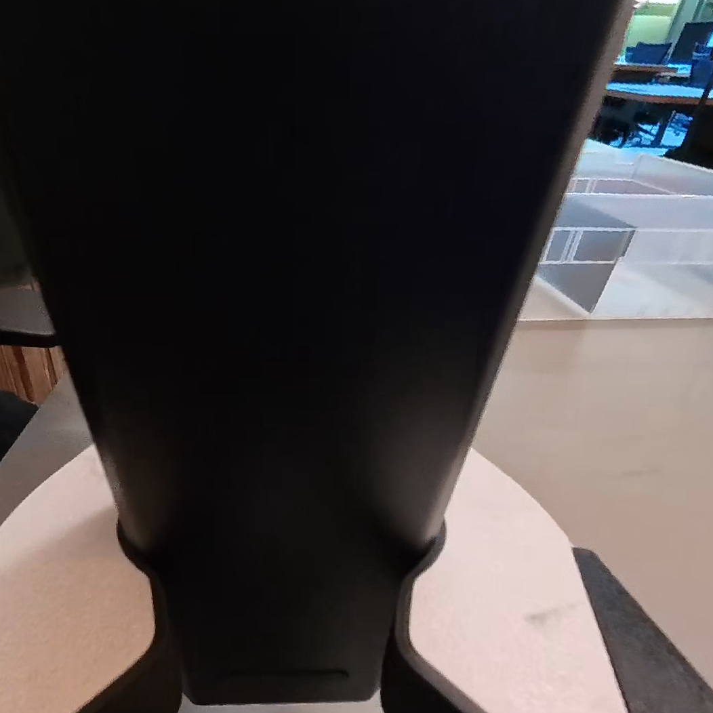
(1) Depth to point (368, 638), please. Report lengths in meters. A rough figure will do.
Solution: 0.09 m
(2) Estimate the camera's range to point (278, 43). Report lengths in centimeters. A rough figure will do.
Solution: 5 cm
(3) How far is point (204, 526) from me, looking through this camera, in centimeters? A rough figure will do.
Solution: 7 cm
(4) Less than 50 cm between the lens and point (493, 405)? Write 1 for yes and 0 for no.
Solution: 1
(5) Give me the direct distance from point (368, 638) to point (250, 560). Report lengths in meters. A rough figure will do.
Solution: 0.03 m
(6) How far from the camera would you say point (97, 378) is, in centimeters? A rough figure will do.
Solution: 6 cm
